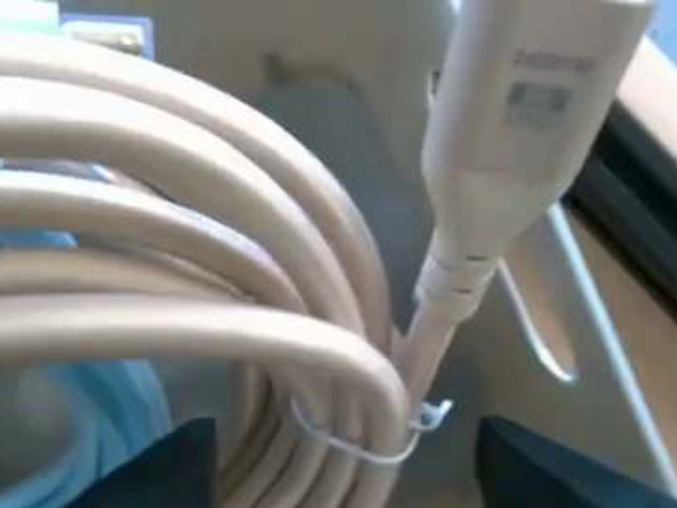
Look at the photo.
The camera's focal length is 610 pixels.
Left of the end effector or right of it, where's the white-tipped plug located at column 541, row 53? right
